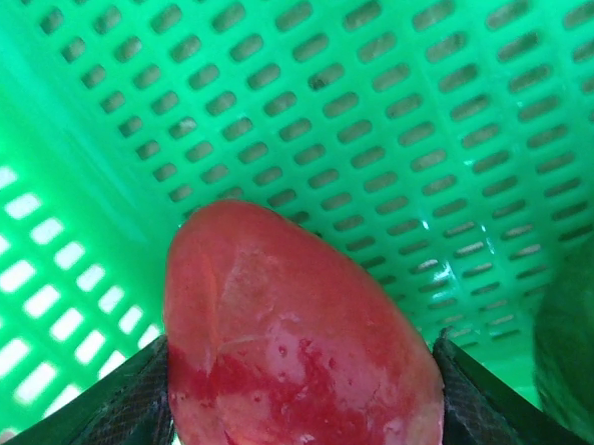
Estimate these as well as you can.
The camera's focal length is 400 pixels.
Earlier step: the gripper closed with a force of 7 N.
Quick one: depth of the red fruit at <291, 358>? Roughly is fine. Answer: It's roughly 8 cm from the lens.
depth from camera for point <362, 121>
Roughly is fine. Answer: Close to 10 cm.
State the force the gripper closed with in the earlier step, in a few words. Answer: 7 N
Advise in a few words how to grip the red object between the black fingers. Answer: Gently, from both sides
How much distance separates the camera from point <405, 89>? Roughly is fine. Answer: It's 9 cm away.
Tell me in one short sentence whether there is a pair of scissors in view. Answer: No, there are no scissors in view.
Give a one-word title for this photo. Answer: Harvest
